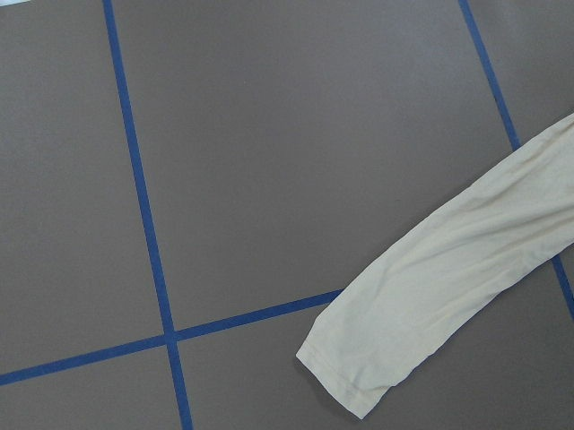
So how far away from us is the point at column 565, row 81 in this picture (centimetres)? It's 47cm away.
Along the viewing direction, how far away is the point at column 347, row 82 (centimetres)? I'd say 46cm.
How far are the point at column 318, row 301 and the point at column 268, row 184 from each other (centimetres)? It comes to 13cm.
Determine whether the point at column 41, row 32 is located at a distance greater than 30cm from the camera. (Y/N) Y.
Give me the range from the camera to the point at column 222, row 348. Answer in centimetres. It's roughly 41cm from the lens.
